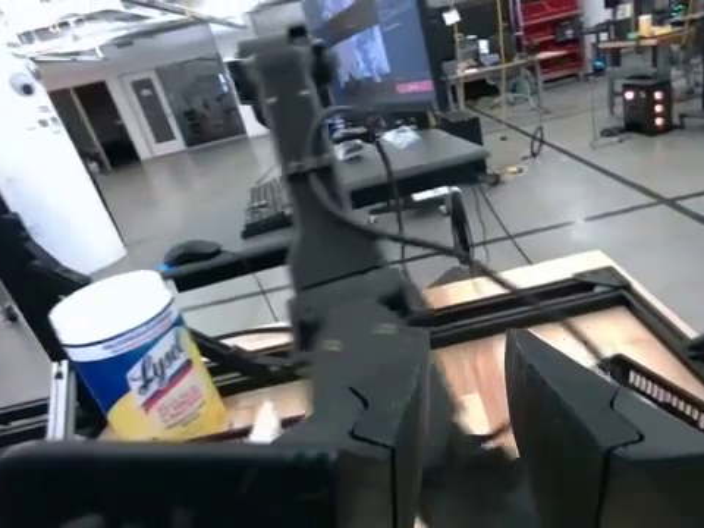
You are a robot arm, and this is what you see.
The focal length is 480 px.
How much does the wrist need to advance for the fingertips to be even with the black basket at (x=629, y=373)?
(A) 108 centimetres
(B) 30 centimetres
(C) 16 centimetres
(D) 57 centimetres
B
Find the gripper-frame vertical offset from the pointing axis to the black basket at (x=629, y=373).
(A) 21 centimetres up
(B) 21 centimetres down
B
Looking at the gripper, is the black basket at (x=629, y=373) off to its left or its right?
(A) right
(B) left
A
